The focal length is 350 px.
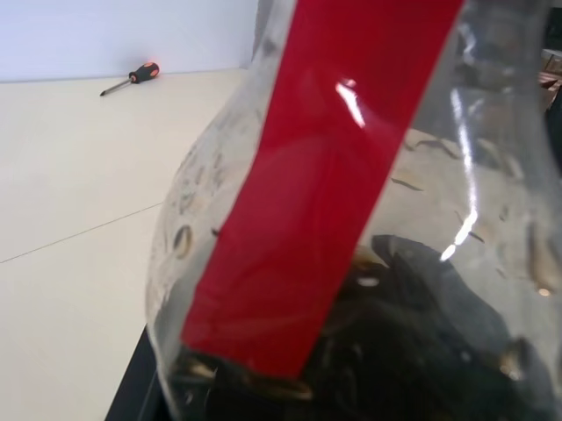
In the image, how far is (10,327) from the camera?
21.0 centimetres

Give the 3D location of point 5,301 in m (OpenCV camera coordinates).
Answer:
(-0.181, 0.059, 0.224)

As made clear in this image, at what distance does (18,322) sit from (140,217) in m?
0.13

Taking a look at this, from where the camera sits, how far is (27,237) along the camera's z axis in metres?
0.28

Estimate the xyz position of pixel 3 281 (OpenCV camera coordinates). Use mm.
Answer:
(-193, 49, 237)

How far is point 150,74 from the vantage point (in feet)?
2.26

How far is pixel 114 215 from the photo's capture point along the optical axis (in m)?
0.32

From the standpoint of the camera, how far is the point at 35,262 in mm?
256

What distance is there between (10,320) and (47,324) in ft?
0.07

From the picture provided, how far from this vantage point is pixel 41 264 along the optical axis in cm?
25.6

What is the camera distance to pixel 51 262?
10.16 inches

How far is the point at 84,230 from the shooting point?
0.29 m

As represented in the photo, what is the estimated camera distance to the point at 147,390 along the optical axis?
0.07 metres

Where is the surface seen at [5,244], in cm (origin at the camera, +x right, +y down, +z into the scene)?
(-21.6, 2.6, 26.7)
